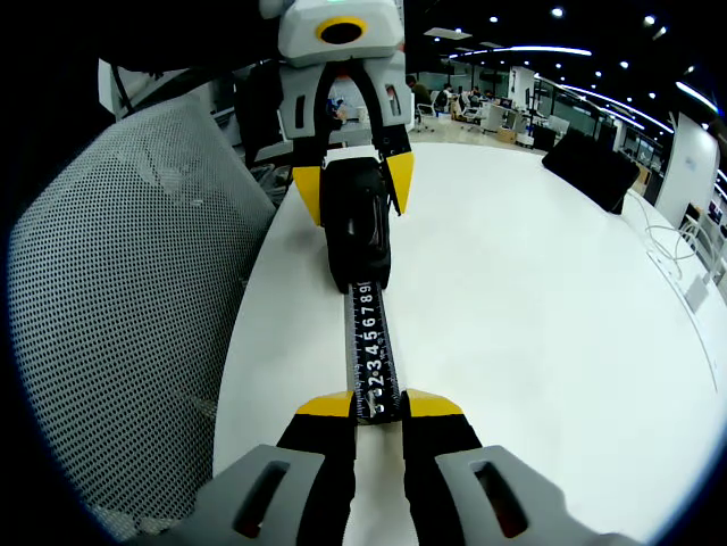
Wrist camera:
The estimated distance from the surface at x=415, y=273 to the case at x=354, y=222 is 0.070 m.
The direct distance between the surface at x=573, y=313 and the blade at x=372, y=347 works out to 0.172 m.
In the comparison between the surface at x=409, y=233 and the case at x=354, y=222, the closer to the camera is the case at x=354, y=222.
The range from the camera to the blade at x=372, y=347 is 0.137 m.
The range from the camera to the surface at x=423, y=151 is 0.441 m.
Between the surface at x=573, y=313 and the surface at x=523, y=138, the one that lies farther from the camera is the surface at x=523, y=138.
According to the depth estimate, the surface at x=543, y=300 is 0.164 m from the camera.
